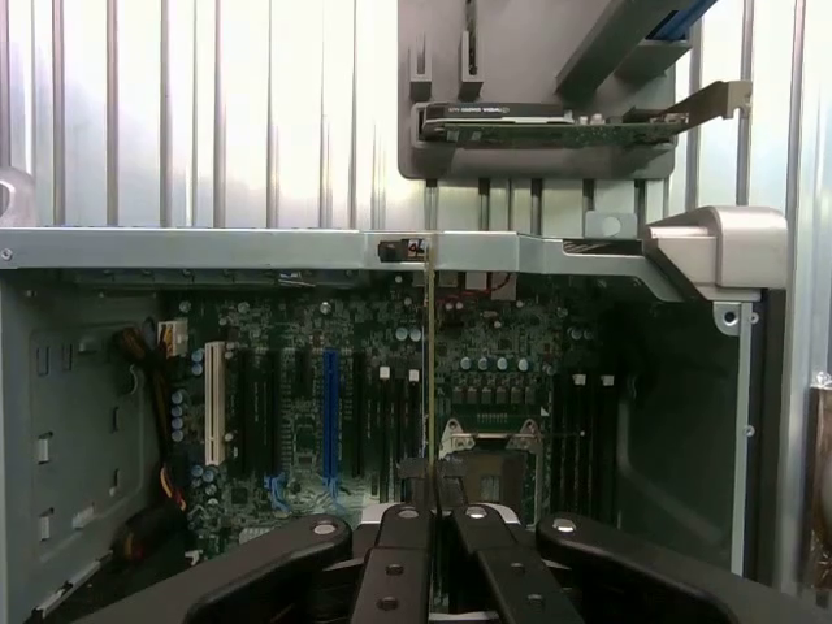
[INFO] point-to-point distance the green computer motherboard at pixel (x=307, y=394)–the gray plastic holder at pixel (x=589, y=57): 295 mm
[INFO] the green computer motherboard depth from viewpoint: 368 mm
